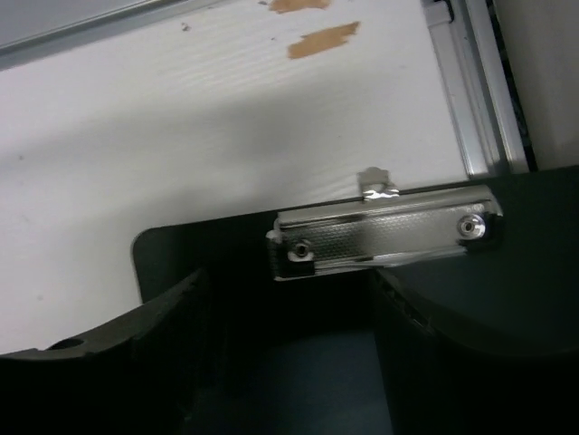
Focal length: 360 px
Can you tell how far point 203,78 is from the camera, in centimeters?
14.9
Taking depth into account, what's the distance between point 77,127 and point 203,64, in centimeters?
5.9
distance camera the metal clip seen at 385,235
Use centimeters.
14.7
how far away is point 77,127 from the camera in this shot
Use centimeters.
14.8
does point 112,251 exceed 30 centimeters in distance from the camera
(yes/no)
no
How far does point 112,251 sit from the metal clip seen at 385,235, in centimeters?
11.6
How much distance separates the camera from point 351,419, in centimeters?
15.8
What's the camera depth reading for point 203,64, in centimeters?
14.9
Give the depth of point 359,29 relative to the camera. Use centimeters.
14.9
